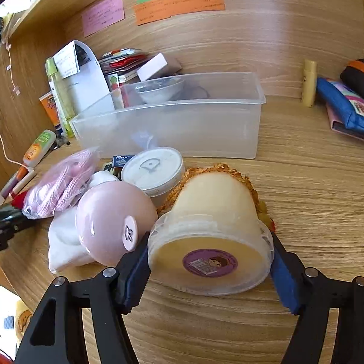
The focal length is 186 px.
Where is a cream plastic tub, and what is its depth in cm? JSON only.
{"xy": [212, 239], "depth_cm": 7.3}
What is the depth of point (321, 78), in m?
0.277
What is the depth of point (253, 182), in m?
0.184
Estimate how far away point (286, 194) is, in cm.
16.9
